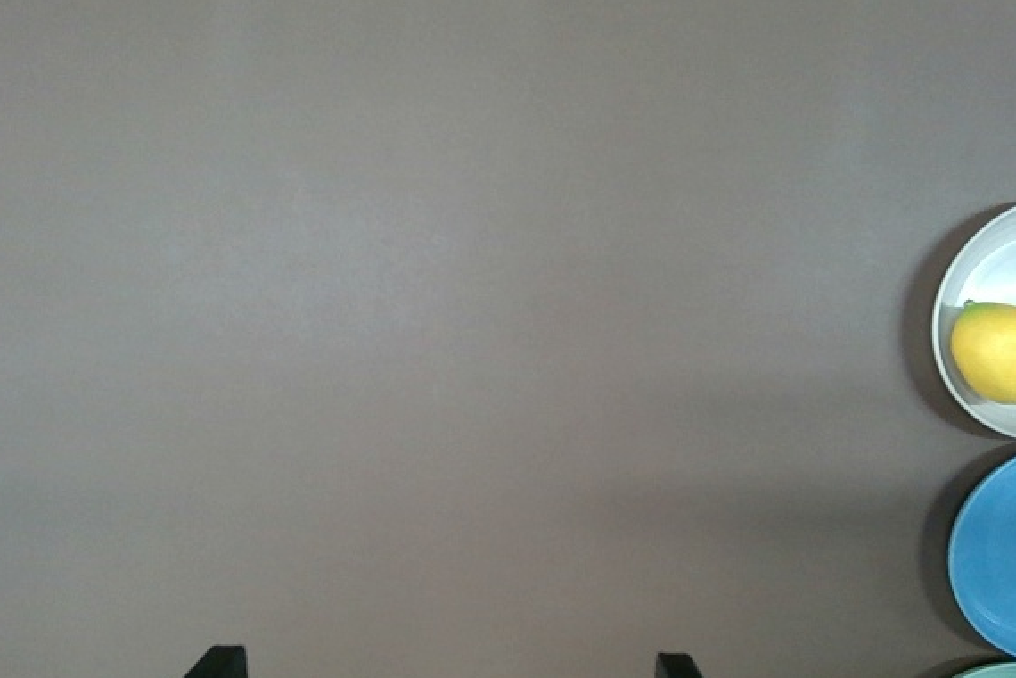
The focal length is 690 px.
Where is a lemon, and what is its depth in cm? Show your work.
Pixel: (1006, 352)
Edges: (1005, 304), (1005, 404)
Apparent span = 404 - 304 = 100 px
True span ≈ 7.8 cm
Distance = focal length · true span / apparent span = 690 · 7.8 / 100 = 53.8 cm
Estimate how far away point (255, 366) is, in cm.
62.0
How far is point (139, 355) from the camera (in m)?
0.624
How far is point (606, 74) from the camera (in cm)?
56.8
